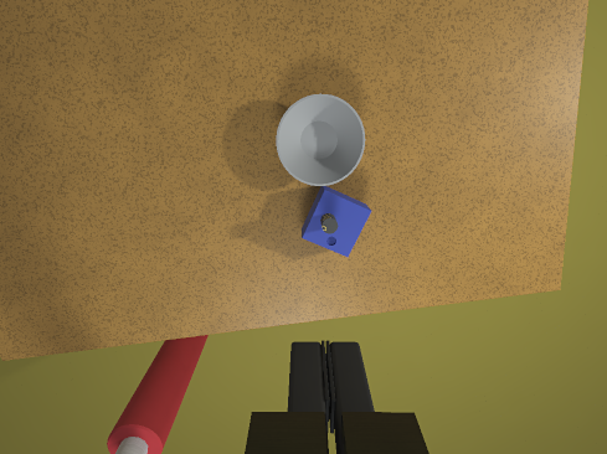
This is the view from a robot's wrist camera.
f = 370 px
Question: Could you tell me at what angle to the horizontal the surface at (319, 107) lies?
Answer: 50°

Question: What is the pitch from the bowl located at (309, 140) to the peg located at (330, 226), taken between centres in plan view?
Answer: 10.0 cm

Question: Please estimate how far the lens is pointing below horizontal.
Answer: 74°

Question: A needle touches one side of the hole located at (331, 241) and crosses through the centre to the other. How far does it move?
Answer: 1.3 cm

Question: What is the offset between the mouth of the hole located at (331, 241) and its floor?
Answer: 0.5 cm

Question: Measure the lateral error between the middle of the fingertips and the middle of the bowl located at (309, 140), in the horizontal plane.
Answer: 7.8 cm

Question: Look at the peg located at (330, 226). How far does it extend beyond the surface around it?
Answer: 2.6 cm

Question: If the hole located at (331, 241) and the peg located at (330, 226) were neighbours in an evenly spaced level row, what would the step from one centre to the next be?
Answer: 2.9 cm

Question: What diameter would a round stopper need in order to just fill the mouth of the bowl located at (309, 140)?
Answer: 10.4 cm

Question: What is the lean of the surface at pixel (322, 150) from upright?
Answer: 89°

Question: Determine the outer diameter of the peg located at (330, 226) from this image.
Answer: 2.0 cm

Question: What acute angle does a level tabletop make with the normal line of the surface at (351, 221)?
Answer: 90°

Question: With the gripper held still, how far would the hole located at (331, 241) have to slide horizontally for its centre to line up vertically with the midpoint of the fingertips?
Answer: 6.3 cm

